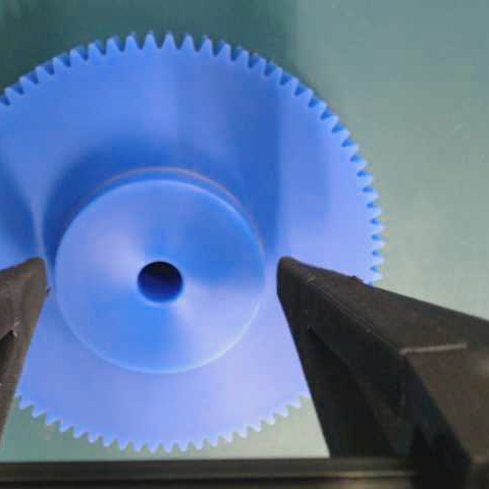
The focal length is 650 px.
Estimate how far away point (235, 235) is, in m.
0.175
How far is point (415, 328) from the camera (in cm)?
10.6
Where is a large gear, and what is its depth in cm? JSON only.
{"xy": [159, 238], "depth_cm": 17.4}
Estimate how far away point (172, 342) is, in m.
0.184
